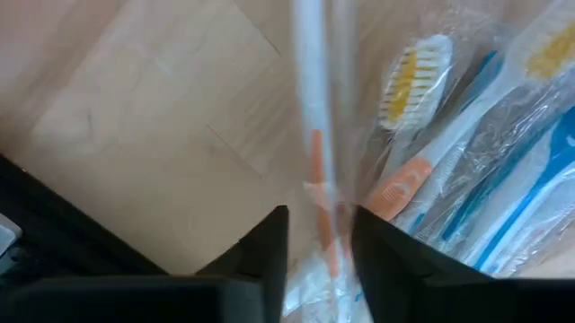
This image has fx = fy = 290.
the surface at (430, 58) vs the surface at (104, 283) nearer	The surface at (104, 283)
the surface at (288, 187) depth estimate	13 cm
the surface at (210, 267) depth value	6 cm
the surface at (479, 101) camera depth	9 cm
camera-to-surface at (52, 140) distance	12 cm
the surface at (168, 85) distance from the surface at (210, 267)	7 cm
